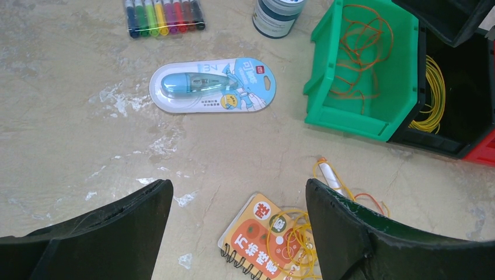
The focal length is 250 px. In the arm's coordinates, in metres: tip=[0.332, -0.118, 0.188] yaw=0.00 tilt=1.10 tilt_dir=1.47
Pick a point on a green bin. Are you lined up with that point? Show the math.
Green bin: at (344, 116)
Where the gripper would land, going straight down: (219, 197)
Offset right in the image ~ 0.154 m
Offset up in the image ~ 0.099 m
Image right, in the arm's axes = (cos(yaw), sin(yaw)) = (cos(0.00), sin(0.00)) = (1.000, 0.000)
Image up, in the arm's axes = (-sin(yaw), cos(yaw)) = (0.000, 1.000)
Move = offset right * image right + offset up * image up = 0.154 * (1.000, 0.000) + 0.099 * (0.000, 1.000) = (0.154, 0.099) m
Goal = tip + move = (0.332, -0.118) + (0.154, 0.099) = (0.486, -0.019) m
Distance to move = sqrt(0.154**2 + 0.099**2) = 0.183 m
Lined up (within 0.02 m)? 0.183 >= 0.02, so no
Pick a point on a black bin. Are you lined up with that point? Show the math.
Black bin: at (435, 141)
Where the gripper would land, going straight down: (219, 197)
Offset right in the image ~ 0.291 m
Offset up in the image ~ 0.074 m
Image right, in the arm's axes = (cos(yaw), sin(yaw)) = (cos(0.00), sin(0.00)) = (1.000, 0.000)
Image up, in the arm's axes = (-sin(yaw), cos(yaw)) = (0.000, 1.000)
Move = offset right * image right + offset up * image up = 0.291 * (1.000, 0.000) + 0.074 * (0.000, 1.000) = (0.291, 0.074) m
Goal = tip + move = (0.332, -0.118) + (0.291, 0.074) = (0.623, -0.044) m
Distance to move = sqrt(0.291**2 + 0.074**2) = 0.300 m
Lined up (within 0.02 m)? 0.300 >= 0.02, so no
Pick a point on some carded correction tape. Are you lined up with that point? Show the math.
Carded correction tape: at (213, 85)
Where the gripper would land, going straight down: (219, 197)
Offset right in the image ~ -0.013 m
Offset up in the image ~ 0.140 m
Image right, in the arm's axes = (cos(yaw), sin(yaw)) = (cos(0.00), sin(0.00)) = (1.000, 0.000)
Image up, in the arm's axes = (-sin(yaw), cos(yaw)) = (0.000, 1.000)
Move = offset right * image right + offset up * image up = -0.013 * (1.000, 0.000) + 0.140 * (0.000, 1.000) = (-0.013, 0.140) m
Goal = tip + move = (0.332, -0.118) + (-0.013, 0.140) = (0.319, 0.022) m
Distance to move = sqrt((-0.013)**2 + 0.140**2) = 0.141 m
Lined up (within 0.02 m)? 0.141 >= 0.02, so no
